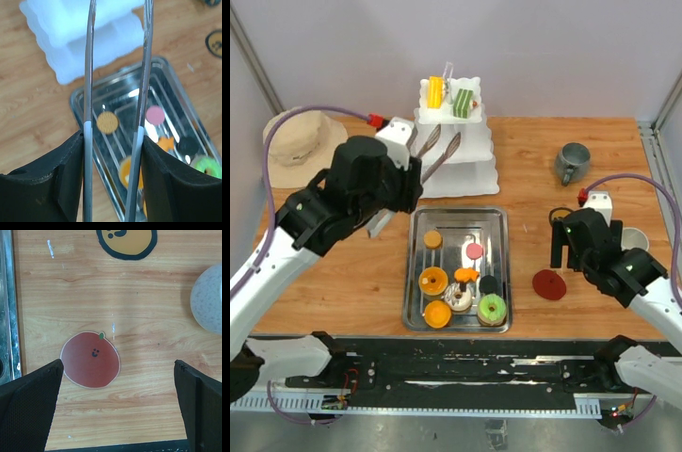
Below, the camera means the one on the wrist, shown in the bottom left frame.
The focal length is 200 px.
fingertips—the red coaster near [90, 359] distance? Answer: ~15.1 centimetres
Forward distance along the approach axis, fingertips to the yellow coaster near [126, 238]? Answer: ~21.6 centimetres
